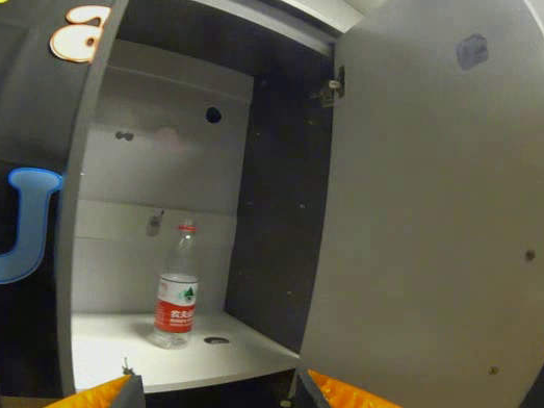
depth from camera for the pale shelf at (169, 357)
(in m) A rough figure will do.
0.43 m
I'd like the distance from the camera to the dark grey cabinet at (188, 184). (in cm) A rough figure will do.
66 cm
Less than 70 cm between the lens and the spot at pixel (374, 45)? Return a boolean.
true
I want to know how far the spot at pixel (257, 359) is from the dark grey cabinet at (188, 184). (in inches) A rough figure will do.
16 in
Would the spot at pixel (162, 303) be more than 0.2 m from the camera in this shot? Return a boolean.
true
